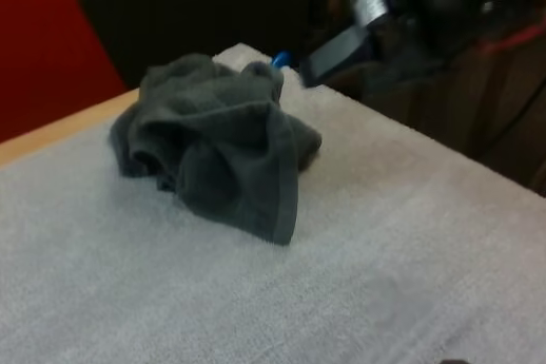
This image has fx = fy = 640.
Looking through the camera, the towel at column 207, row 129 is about 21.8 in away.
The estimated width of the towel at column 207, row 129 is 6.5 in.
